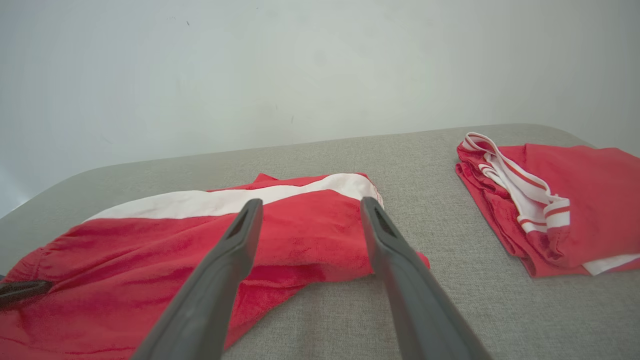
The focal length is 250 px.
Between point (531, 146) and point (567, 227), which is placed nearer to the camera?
point (567, 227)

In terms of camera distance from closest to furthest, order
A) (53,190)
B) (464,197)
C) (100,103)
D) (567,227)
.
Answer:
1. (567,227)
2. (464,197)
3. (53,190)
4. (100,103)

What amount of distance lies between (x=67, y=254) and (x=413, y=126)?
0.63 meters

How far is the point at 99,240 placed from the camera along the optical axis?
20.3cm

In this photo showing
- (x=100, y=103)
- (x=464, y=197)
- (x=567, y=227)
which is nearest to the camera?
(x=567, y=227)

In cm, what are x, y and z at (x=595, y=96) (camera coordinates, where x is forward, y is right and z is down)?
(51.0, 60.4, -22.4)

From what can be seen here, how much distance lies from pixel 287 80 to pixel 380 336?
0.56m

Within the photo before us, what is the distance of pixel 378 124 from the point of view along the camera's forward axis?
0.60 m

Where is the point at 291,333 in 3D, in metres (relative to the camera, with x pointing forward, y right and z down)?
(0.176, -0.021, 0.098)

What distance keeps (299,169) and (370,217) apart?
10.54 inches

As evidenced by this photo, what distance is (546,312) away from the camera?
0.520ft

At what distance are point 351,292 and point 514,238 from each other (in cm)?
13.7

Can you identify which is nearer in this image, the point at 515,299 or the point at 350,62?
the point at 515,299

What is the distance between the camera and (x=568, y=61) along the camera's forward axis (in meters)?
0.48

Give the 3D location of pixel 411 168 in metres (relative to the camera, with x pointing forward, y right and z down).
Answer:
(0.313, 0.115, -0.037)

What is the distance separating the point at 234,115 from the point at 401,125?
42.1 centimetres

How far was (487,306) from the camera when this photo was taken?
6.62 inches

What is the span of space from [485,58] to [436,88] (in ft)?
0.35

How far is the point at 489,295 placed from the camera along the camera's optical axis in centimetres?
17.3

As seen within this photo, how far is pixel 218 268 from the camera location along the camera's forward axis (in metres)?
0.08

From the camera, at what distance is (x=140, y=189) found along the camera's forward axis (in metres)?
0.38

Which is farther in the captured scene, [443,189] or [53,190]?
[53,190]

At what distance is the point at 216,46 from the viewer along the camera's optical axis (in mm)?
546
